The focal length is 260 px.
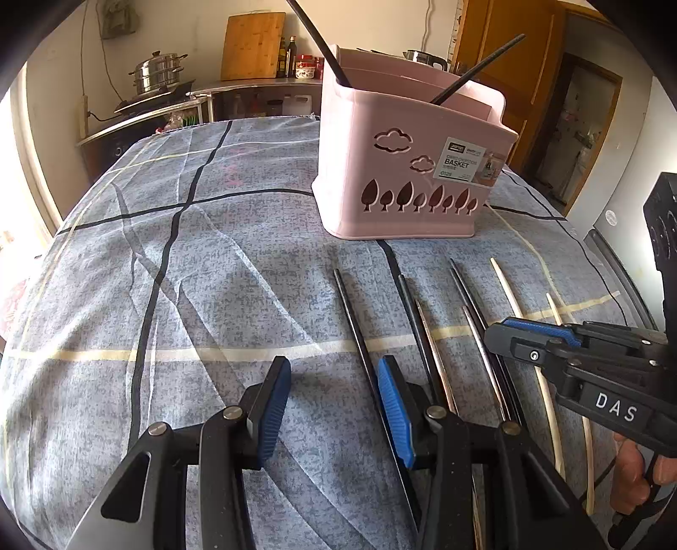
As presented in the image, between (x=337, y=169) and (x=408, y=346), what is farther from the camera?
(x=337, y=169)

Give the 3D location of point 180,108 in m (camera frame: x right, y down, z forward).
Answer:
(-0.643, -0.783, 0.723)

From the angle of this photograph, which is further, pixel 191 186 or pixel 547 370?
pixel 191 186

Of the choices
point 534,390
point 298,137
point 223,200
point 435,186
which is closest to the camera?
point 534,390

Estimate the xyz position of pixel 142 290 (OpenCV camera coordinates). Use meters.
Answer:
(-0.131, -0.004, 0.141)

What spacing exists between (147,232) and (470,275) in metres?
0.270

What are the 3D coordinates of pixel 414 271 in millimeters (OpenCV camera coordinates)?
(55, -18, 177)

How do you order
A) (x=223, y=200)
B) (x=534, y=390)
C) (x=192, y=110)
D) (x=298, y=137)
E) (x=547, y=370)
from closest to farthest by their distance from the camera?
(x=547, y=370) → (x=534, y=390) → (x=223, y=200) → (x=298, y=137) → (x=192, y=110)

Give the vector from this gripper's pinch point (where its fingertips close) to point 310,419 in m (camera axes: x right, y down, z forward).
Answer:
(-0.011, 0.022, -0.019)

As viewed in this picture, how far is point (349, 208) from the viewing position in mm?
180

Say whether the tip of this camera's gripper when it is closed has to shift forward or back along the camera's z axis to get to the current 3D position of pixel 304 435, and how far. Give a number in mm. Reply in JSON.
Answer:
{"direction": "back", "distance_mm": 24}

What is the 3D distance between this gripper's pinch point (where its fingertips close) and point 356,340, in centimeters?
1.8

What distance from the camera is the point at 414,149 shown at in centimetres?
14.6

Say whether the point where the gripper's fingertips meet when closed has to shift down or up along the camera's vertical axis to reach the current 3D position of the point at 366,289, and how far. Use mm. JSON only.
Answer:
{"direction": "up", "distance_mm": 39}

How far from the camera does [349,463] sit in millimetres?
100

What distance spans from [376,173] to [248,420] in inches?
6.23

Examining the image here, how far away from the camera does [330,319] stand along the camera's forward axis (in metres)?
0.145

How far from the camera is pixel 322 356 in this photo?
131 mm

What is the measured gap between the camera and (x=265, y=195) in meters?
0.215

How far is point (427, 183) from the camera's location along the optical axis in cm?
17.0

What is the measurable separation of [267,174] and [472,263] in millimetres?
213

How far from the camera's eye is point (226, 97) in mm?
977

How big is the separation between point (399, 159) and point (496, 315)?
128 mm

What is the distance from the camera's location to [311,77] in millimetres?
988

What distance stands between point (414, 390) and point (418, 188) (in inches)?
5.67

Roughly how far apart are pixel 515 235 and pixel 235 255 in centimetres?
27.4

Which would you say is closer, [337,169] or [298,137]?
[337,169]
